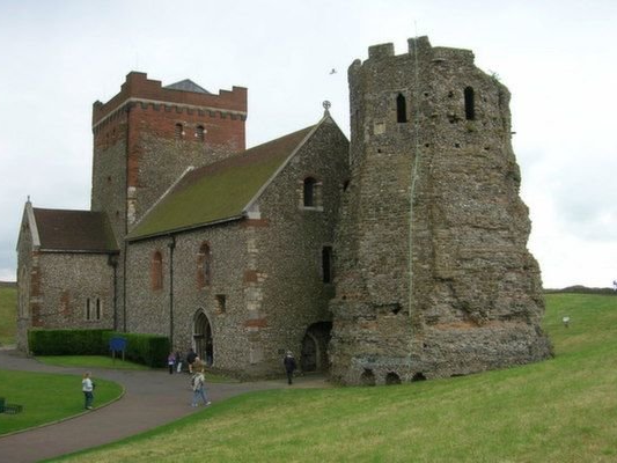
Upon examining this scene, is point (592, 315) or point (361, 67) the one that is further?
point (592, 315)

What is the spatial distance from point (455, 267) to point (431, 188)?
2827 mm

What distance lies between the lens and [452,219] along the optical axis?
81.8 ft

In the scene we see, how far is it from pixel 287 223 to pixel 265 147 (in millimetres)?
6177

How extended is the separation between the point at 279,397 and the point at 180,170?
23.4 m

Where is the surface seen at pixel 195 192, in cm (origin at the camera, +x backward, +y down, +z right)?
(-3778, -198, -580)

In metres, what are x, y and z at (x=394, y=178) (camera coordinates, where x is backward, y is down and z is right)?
(-25.80, -1.83, 2.98)

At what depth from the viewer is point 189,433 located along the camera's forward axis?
1836cm

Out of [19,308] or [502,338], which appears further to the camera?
[19,308]

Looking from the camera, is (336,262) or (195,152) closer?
(336,262)

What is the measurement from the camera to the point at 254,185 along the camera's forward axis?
31413mm

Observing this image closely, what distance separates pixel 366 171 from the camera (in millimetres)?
26307

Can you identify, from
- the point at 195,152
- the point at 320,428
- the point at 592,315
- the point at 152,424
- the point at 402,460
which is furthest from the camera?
the point at 195,152

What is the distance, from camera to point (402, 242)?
82.5 feet

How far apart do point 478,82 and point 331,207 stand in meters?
8.77

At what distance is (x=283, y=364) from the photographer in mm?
29662

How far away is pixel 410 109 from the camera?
25.8 metres

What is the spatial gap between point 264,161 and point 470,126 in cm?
1083

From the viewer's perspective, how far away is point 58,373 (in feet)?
105

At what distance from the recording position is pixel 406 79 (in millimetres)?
25933

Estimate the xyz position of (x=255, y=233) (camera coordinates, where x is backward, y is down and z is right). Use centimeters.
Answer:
(-2956, 7, -213)

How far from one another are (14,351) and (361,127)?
28.7 meters

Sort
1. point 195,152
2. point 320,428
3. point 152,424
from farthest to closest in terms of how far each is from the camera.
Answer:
1. point 195,152
2. point 152,424
3. point 320,428
